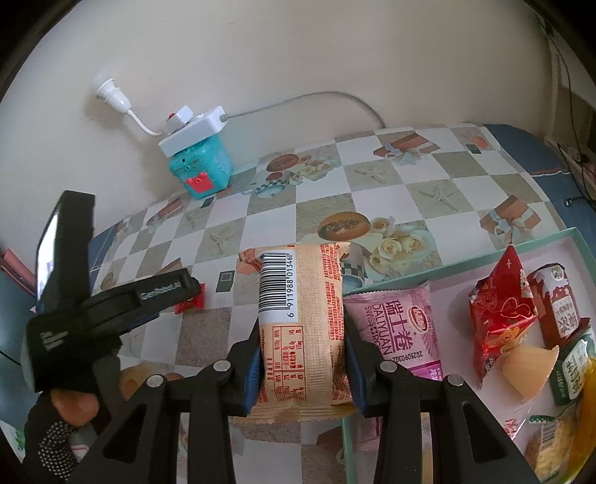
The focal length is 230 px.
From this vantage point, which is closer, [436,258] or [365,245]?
[436,258]

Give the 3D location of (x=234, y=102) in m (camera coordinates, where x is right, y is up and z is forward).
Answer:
(-0.104, 0.247, 0.279)

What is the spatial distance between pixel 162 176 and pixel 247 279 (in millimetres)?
330

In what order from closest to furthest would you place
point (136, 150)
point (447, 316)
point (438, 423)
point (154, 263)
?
point (438, 423), point (447, 316), point (154, 263), point (136, 150)

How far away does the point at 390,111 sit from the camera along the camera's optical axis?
29.8 centimetres

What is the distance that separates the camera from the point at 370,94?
27.8 centimetres

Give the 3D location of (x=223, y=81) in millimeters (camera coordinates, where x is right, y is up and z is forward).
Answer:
(-117, 271, 248)

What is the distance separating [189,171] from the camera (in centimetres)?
29.4

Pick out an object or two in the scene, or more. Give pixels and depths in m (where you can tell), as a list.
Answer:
- peach-coloured snack packet (301,317): 0.097 m
- teal-rimmed tray (453,304): 0.149 m
- pink Swiss-roll packet (394,328): 0.122 m
- red packet (499,309)
- jelly cup (528,368)

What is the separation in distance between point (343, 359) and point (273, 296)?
0.042 meters

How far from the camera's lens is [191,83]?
0.240m

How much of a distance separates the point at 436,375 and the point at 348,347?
0.063 meters

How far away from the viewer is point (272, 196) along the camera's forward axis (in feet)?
0.945

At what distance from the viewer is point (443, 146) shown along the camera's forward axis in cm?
25.8

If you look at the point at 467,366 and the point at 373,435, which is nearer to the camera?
the point at 373,435

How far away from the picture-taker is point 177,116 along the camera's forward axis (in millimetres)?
238

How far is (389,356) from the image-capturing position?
0.374ft

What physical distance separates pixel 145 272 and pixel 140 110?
0.278 metres
